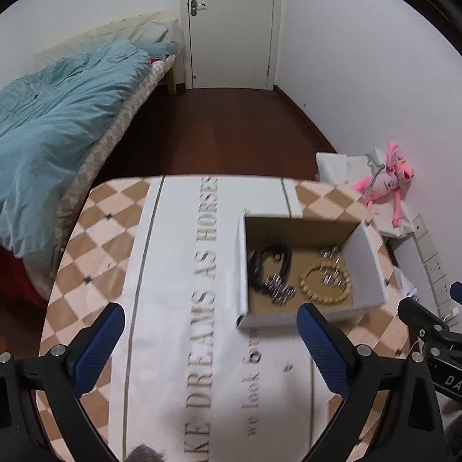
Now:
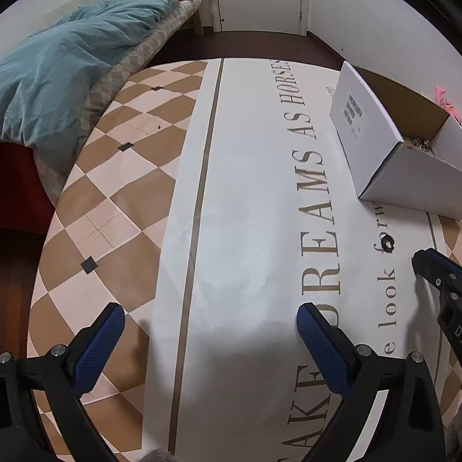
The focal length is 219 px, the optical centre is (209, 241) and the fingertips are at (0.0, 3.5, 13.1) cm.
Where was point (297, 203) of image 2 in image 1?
[189, 334]
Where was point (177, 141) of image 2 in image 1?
[119, 281]
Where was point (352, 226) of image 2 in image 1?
[227, 347]
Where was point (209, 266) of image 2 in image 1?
[137, 368]
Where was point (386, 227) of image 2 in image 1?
[257, 345]
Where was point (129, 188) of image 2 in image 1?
[92, 315]
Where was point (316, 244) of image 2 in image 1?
[198, 360]
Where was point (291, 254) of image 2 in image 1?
[182, 365]
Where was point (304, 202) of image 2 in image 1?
[194, 333]
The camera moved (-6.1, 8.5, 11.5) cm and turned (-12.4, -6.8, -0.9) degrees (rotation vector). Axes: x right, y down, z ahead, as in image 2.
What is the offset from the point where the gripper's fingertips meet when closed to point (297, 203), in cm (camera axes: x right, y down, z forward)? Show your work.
In image 1: (189, 334)
Lens distortion: too large to triangulate
Depth ≈ 15.3 cm
Right of the camera ≈ 6.6 cm
Down from the camera ≈ -2.9 cm
From the fingertips = (right, down, depth) − fingertips = (6.6, -2.9, 15.3) − (0.0, 3.5, 13.1) = (6.6, -6.4, 2.2) cm
Is that point where the fingertips would close? no
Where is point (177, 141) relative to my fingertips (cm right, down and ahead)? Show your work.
In image 1: (119, 281)
Lens distortion: too large to triangulate
Depth ≈ 18.8 cm
Right of the camera ≈ -3.1 cm
Down from the camera ≈ -9.4 cm
From the fingertips = (right, down, depth) − fingertips = (-3.1, -9.4, 18.8) − (0.0, 3.5, 13.1) = (-3.1, -12.9, 5.7) cm
Is that point where the fingertips would close? no
